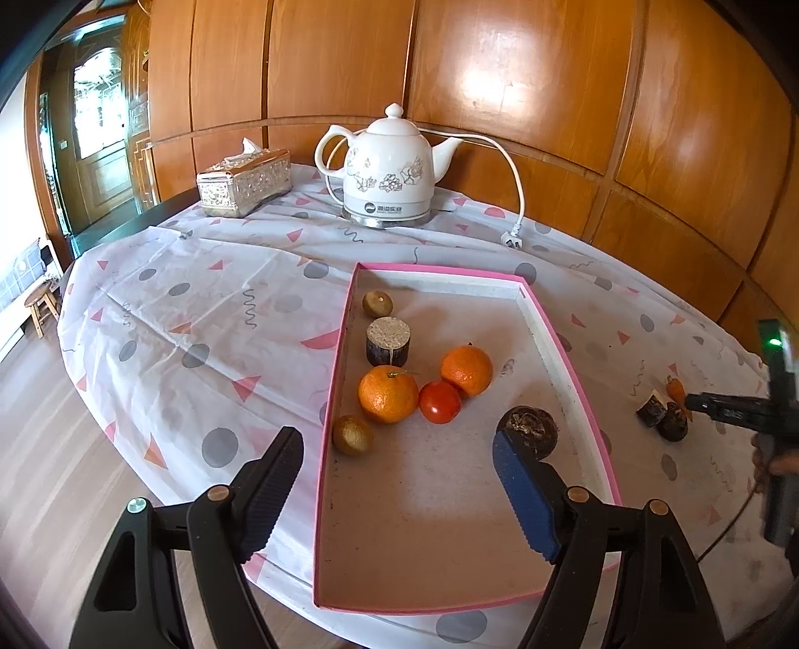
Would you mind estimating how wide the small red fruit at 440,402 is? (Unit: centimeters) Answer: Something like 3.0 cm.
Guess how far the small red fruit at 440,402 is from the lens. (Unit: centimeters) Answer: It's about 20.2 cm away.
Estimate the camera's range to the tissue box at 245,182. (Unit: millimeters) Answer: Close to 443 mm.
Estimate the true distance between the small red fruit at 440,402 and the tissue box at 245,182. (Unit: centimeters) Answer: roughly 50.9 cm
